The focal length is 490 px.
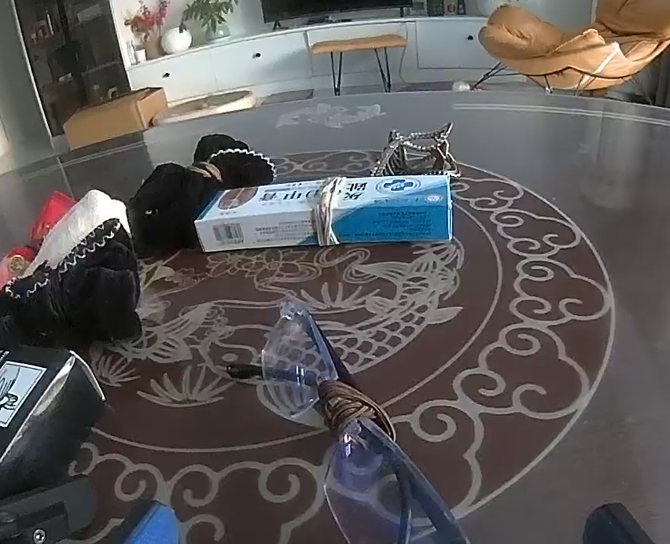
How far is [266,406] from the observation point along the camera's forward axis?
0.596 ft

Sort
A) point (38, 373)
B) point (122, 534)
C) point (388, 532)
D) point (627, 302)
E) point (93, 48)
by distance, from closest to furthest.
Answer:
1. point (122, 534)
2. point (388, 532)
3. point (38, 373)
4. point (627, 302)
5. point (93, 48)

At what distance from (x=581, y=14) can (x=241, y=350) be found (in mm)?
3234

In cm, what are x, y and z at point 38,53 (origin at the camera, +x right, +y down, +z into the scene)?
(-222.6, -175.0, 288.8)

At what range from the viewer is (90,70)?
9.547 feet

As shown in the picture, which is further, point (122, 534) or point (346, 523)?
point (346, 523)

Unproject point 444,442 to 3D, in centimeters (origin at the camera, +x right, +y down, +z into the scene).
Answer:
(3.8, 5.8, 15.6)

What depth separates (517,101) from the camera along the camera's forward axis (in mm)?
486

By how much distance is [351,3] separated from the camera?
2.575 meters

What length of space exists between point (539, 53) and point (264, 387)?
1.875 meters

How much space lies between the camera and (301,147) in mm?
421

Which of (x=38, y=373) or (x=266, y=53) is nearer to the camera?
(x=38, y=373)

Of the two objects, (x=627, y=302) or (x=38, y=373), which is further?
(x=627, y=302)

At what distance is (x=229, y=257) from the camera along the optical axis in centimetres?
27.9

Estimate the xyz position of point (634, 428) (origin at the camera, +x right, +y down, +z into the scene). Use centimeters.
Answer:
(10.9, 5.3, 14.6)

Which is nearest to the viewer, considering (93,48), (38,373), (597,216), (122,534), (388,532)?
(122,534)

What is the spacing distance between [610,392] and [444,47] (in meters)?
2.742

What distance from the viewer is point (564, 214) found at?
0.275 m

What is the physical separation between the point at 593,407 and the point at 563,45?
1800mm

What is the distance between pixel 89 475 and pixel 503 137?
1.263 ft

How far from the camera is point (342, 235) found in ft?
0.865

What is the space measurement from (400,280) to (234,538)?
0.144 m

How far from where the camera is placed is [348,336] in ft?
0.682
